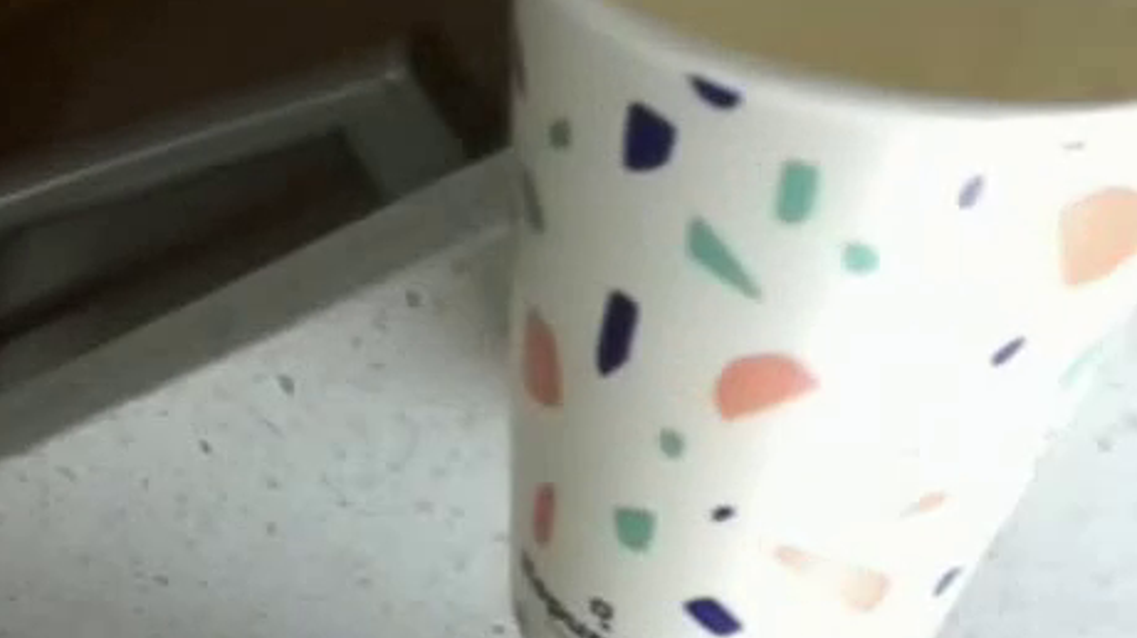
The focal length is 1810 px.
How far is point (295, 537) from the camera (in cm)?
32.1
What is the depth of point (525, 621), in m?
0.26
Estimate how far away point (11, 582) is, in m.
0.34
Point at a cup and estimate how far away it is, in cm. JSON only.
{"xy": [930, 6], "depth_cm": 17.6}
